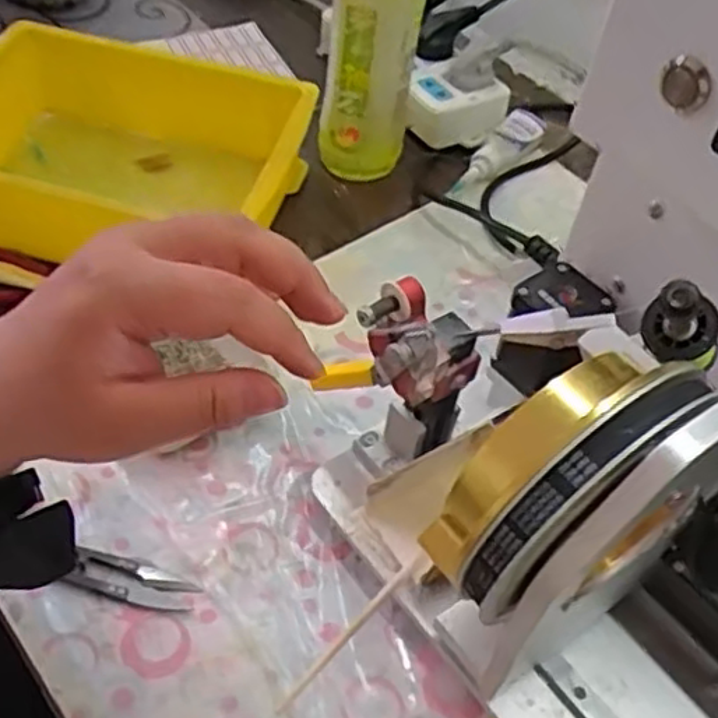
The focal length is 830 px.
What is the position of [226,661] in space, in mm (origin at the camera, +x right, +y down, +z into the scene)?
(-67, 153, 408)

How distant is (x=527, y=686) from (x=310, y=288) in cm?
23.5

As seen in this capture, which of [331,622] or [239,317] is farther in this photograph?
[331,622]

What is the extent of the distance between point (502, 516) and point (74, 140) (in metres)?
0.52

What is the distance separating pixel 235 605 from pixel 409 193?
36.5 centimetres

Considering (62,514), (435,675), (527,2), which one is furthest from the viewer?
(527,2)

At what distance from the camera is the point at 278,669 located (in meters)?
0.41

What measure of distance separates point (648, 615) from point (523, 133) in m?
0.43

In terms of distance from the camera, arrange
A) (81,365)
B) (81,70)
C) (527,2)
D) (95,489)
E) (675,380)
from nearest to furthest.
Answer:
(81,365) → (675,380) → (95,489) → (81,70) → (527,2)

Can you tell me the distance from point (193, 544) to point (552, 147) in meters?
0.46

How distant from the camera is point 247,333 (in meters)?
0.26

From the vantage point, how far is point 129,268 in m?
0.26

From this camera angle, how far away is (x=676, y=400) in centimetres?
27.2

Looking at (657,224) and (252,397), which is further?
(657,224)

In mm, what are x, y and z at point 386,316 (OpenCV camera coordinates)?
(12, -19, 387)

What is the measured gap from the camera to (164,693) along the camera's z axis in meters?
0.40

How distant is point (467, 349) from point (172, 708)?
0.742ft

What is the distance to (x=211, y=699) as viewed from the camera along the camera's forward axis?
0.40 metres

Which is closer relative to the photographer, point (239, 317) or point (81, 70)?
point (239, 317)

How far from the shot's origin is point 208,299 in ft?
0.84

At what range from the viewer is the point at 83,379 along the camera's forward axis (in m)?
0.26

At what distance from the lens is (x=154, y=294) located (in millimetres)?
255

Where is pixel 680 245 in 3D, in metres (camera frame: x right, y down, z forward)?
(0.157, -0.055, 0.419)
